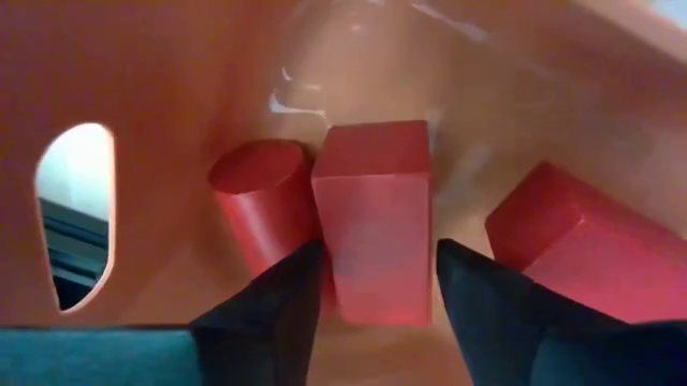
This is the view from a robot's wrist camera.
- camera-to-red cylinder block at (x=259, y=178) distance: 99 mm
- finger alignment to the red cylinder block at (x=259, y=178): left 35 mm; up 27 mm
